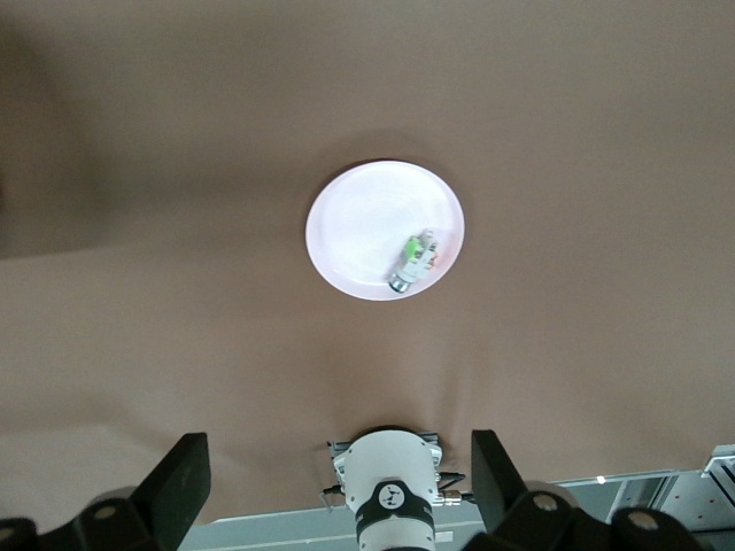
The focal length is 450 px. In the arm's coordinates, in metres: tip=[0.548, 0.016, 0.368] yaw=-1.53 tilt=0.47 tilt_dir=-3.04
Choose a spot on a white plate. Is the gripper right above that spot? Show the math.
White plate: at (379, 203)
Going straight down, the gripper lands at: (344, 142)
Gap right in the image ~ 0.037 m
Gap up in the image ~ -0.071 m
Image right, in the arm's axes = (cos(yaw), sin(yaw)) = (cos(-1.53), sin(-1.53)) = (0.041, -0.999)
Image up, in the arm's axes = (-sin(yaw), cos(yaw)) = (0.999, 0.041)
Move = gap right * image right + gap up * image up = 0.037 * (0.041, -0.999) + (-0.071) * (0.999, 0.041) = (-0.069, -0.040) m
New position = tip + move = (0.548, 0.016) + (-0.069, -0.040) = (0.479, -0.024) m
Distance to move = sqrt((-0.069)**2 + (-0.040)**2) = 0.080 m
Lined up (within 0.02 m)? 0.080 >= 0.02, so no
